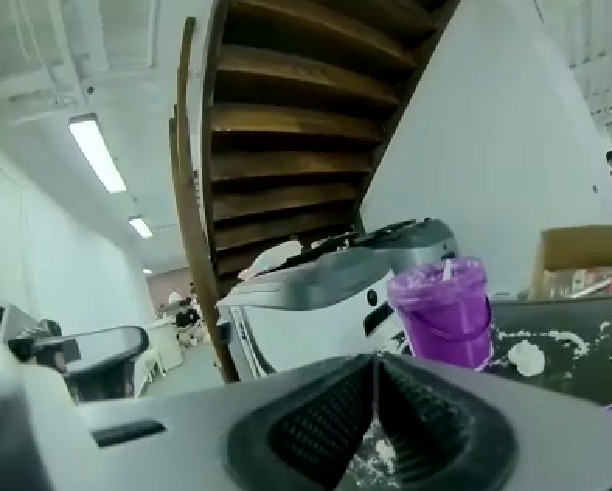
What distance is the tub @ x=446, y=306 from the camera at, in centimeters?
approximately 26.8 cm
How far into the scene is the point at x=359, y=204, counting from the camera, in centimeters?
approximately 200.3 cm
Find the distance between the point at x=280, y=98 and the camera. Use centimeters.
approximately 114.0 cm
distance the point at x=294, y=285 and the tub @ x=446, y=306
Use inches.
approximately 16.9 in
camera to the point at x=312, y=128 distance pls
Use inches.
approximately 50.1 in
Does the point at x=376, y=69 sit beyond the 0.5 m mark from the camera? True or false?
true
